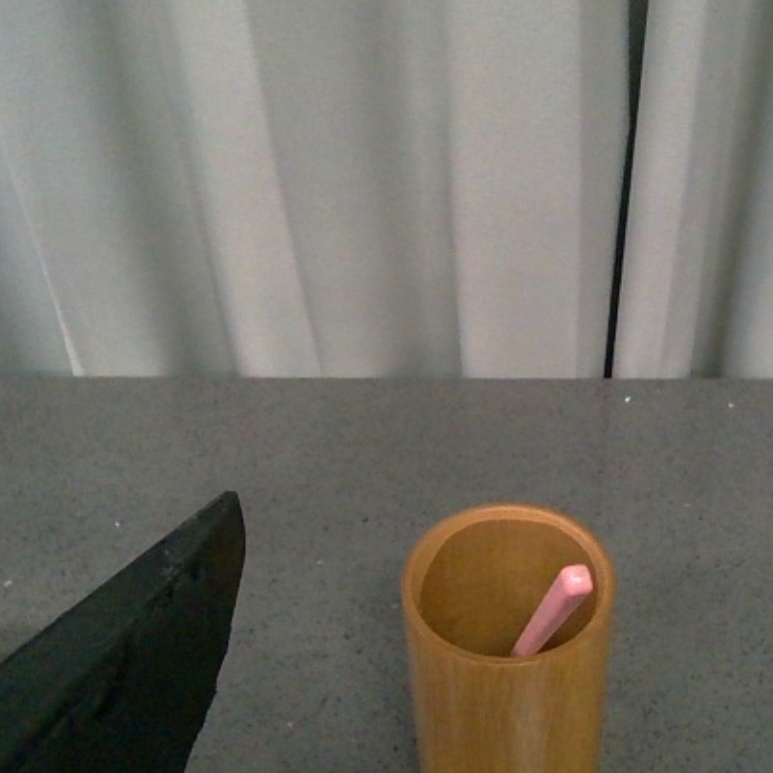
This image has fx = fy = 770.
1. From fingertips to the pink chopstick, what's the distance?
Approx. 10.2 cm.
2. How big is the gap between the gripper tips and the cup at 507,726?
Approx. 20.1 cm.
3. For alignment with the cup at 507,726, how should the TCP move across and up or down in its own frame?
Right: 0.1 cm, down: 18.0 cm.
